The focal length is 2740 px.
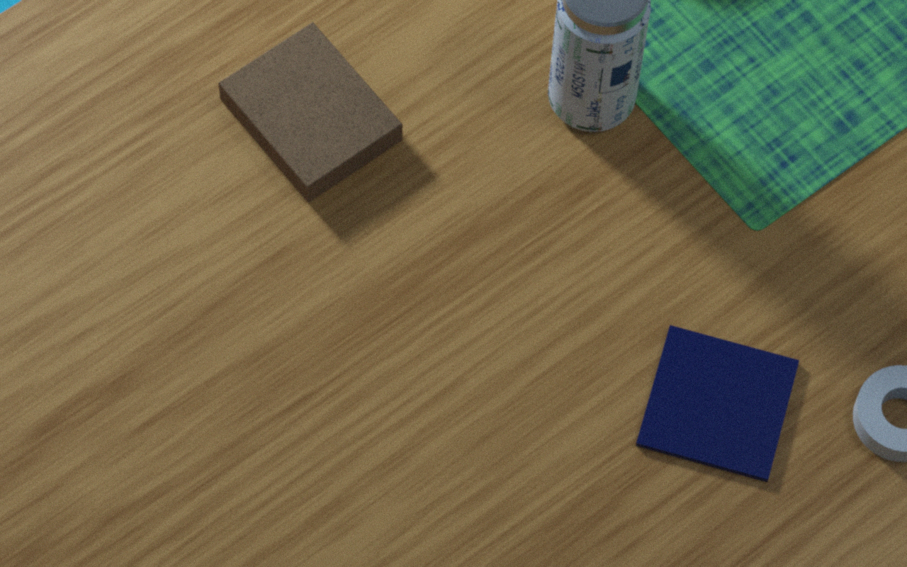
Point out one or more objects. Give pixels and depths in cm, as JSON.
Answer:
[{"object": "tile", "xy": [718, 403], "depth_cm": 194.5}]

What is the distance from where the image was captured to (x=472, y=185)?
2.024 m

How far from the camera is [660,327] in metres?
1.976

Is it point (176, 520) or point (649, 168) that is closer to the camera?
point (176, 520)

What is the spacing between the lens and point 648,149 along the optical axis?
6.694 ft

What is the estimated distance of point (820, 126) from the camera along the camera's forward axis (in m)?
2.051

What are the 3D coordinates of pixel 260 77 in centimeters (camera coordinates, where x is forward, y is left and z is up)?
(203.1, 14.3, 15.2)

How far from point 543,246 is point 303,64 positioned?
22.5 cm

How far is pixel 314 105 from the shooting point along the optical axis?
2021 mm

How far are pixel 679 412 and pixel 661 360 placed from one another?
0.042 m

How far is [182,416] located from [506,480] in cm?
23.3

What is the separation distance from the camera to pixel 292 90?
2.027m

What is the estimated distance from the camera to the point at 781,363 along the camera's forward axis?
196.0 cm

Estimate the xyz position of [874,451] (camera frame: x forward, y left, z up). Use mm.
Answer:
(1934, -297, -118)

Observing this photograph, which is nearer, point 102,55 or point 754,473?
point 754,473

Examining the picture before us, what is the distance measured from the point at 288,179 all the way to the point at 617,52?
10.47 inches

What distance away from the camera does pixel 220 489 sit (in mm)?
1914
